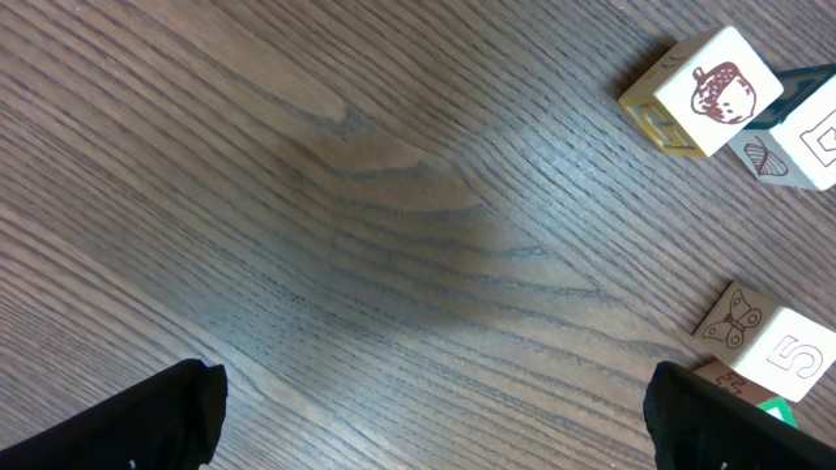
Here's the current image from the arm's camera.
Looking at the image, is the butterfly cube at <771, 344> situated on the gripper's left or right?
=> right
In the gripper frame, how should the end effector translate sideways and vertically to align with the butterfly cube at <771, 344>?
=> 133 millimetres to the right, 34 millimetres down
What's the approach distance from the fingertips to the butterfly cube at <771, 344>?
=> 54 millimetres
